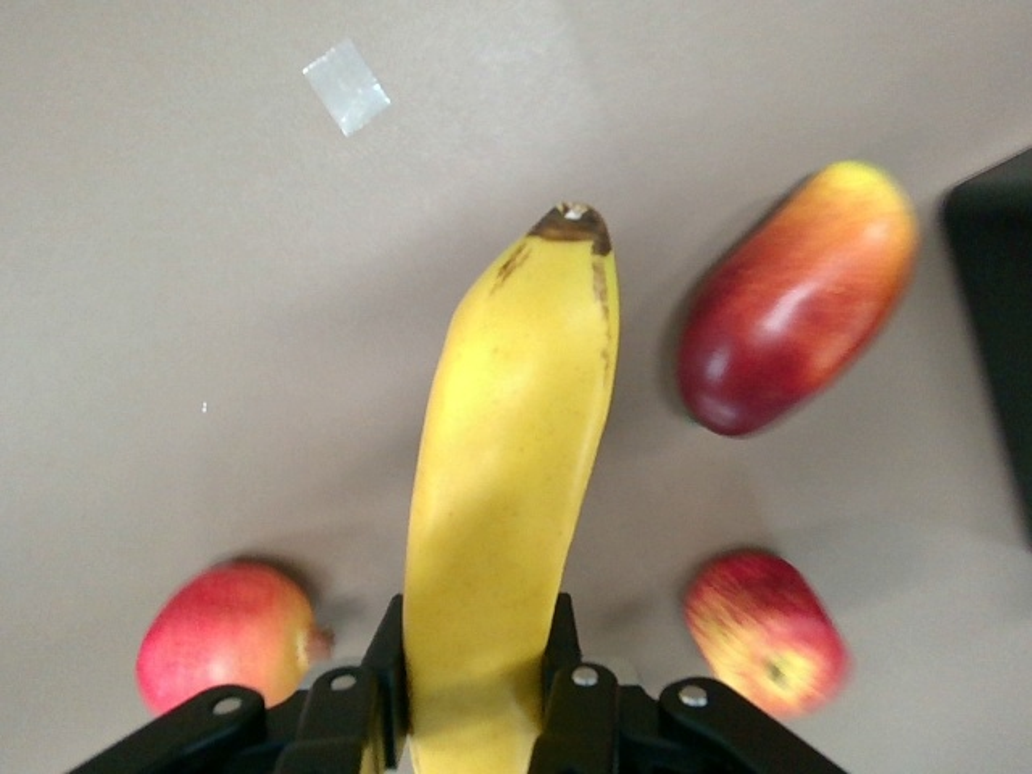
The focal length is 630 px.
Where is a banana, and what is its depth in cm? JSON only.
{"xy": [502, 484], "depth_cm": 12.2}
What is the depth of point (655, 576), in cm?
34.2
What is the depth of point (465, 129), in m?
0.262
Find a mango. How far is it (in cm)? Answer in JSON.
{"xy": [800, 299], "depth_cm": 23.4}
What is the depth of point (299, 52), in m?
0.250
